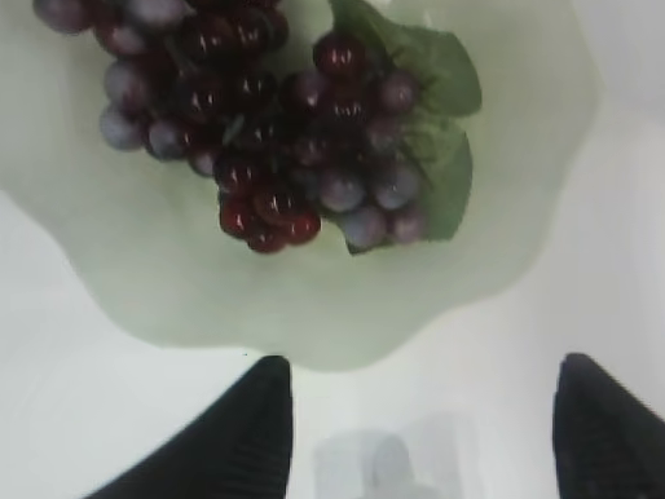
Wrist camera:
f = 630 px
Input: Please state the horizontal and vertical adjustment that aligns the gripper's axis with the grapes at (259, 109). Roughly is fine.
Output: You'd go 0.06 m left and 0.03 m up.
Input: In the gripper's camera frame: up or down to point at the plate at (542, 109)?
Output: That's a move up.
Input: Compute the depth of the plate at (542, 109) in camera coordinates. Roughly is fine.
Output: 0.27 m, roughly.
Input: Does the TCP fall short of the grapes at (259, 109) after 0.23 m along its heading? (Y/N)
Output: N.
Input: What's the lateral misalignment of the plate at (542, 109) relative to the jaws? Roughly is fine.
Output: I'd say 0.05 m right.
